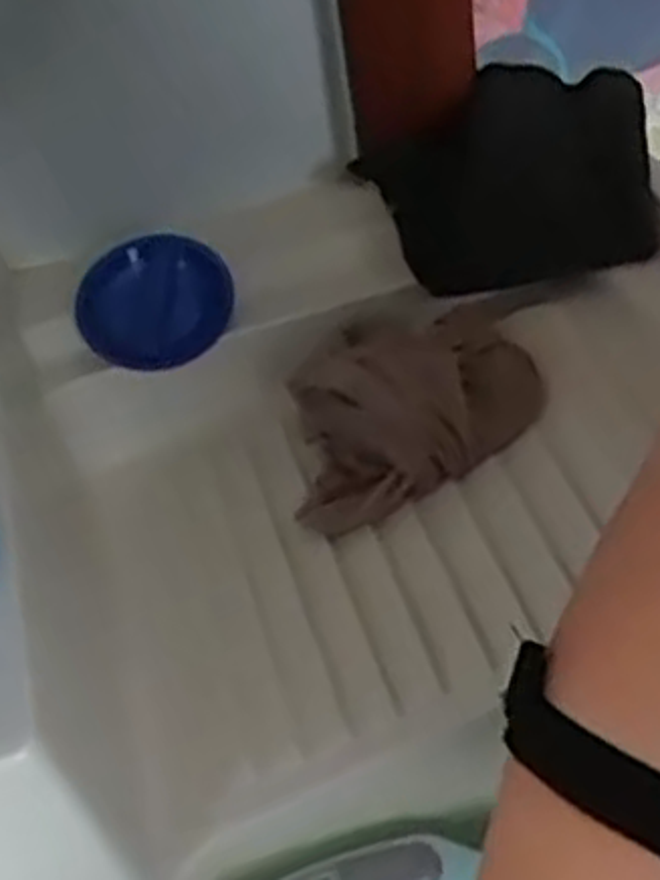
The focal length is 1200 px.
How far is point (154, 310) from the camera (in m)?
0.65
